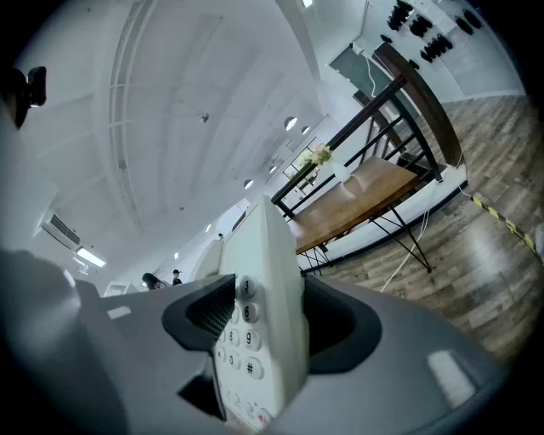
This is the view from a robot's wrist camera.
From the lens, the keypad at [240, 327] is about 8.3 cm away.
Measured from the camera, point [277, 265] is 9.1 cm away.
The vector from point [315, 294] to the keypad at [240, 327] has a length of 6.8 cm.
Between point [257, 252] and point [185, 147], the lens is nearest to point [257, 252].
